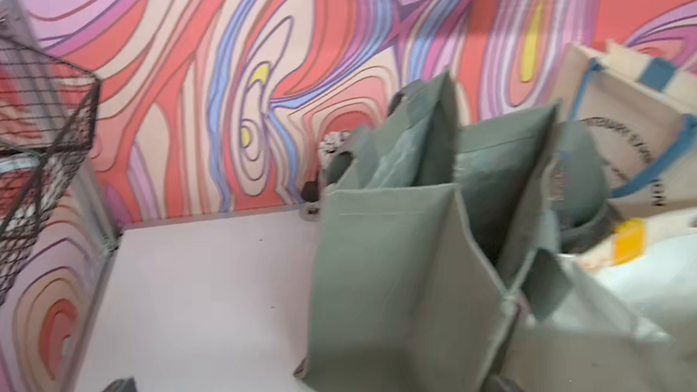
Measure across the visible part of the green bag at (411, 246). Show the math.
Physical size ≈ 13.9 cm
Edge pixels: (323, 197), (518, 307)
Size in pixels = √((518 - 323)² + (307 - 197)²) = 224 px
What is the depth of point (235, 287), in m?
0.597
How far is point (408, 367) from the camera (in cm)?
42.0
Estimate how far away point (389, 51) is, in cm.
62.5
